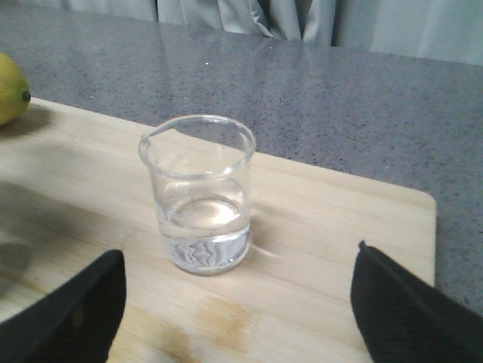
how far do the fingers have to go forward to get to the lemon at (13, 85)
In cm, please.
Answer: 17.4 cm
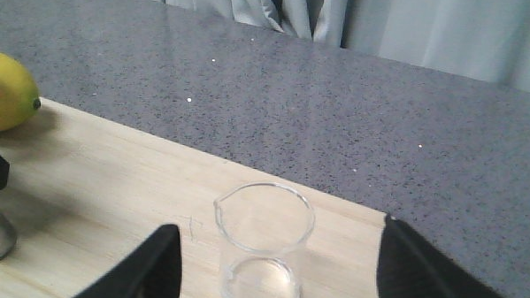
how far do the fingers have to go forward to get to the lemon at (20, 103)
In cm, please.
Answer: 21.9 cm
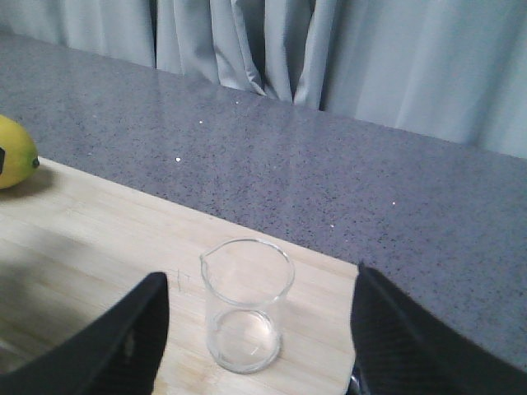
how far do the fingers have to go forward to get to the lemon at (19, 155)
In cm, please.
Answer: 21.7 cm
